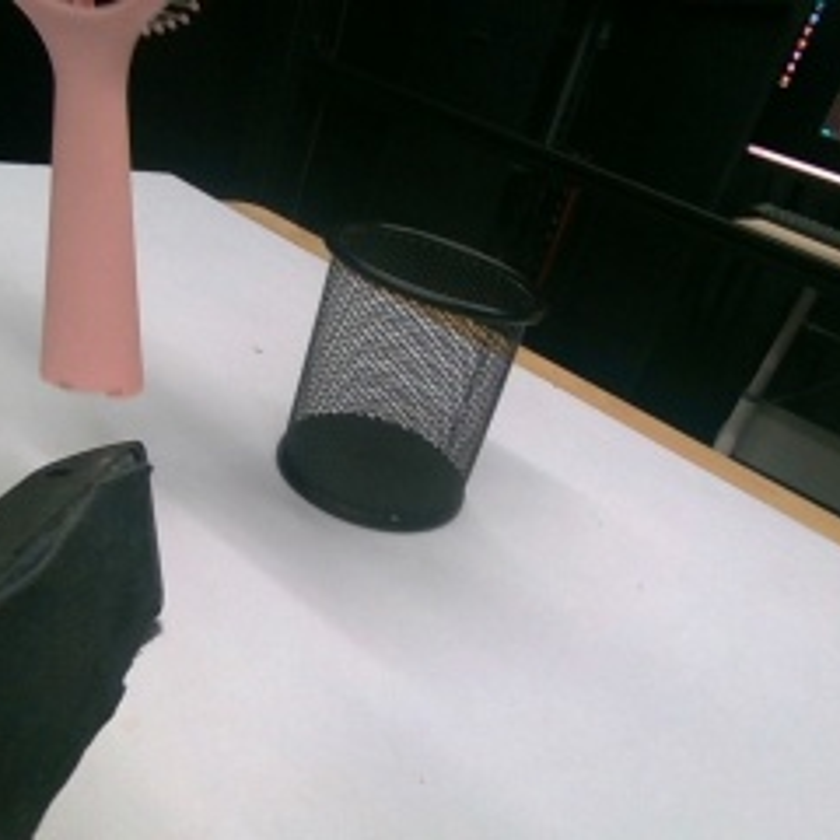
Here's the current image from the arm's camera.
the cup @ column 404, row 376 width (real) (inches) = 3.0
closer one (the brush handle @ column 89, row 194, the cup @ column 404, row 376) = brush handle
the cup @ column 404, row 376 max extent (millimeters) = 127
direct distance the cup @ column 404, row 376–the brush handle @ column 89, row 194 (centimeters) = 11.5
